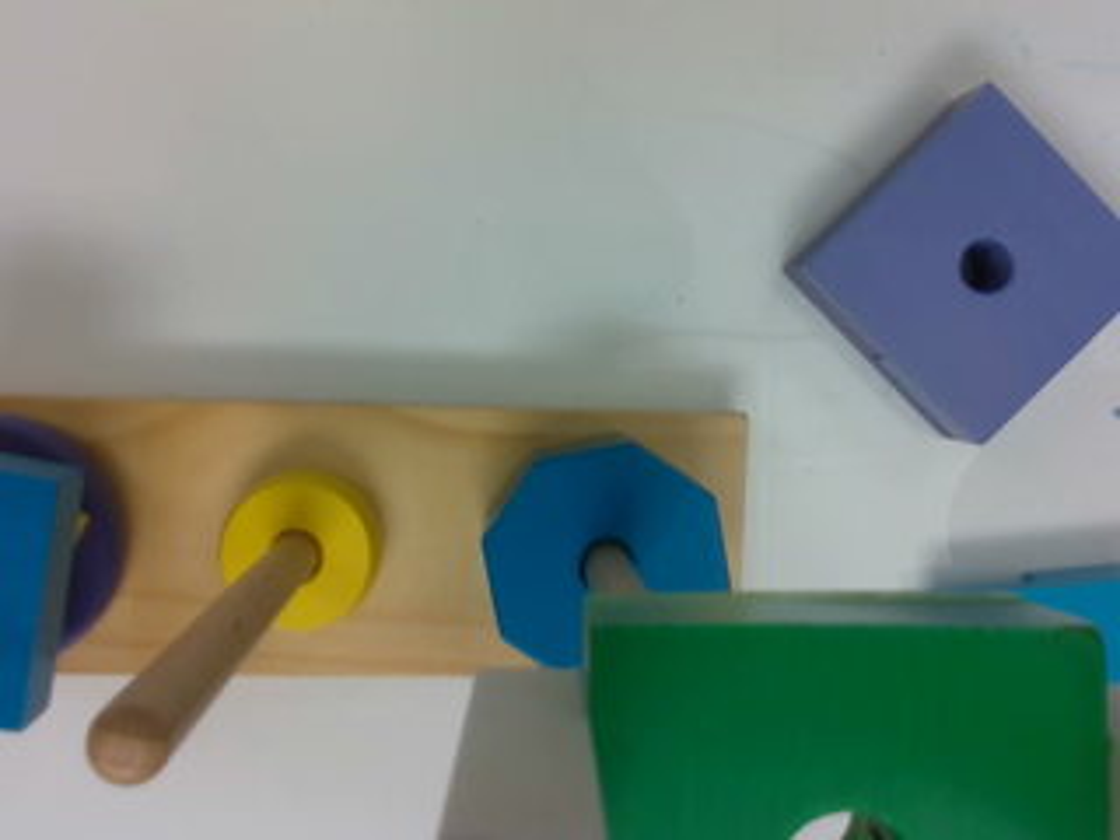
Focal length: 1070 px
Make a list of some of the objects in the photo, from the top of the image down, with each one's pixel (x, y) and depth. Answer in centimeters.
blue rectangular block: [978, 264], 34.8 cm
wooden peg board: [435, 477], 33.7 cm
blue rectangular block: [40, 502], 27.4 cm
blue octagonal block: [568, 502], 31.0 cm
yellow ring: [344, 526], 31.8 cm
purple disc: [99, 558], 31.8 cm
green block: [712, 715], 10.5 cm

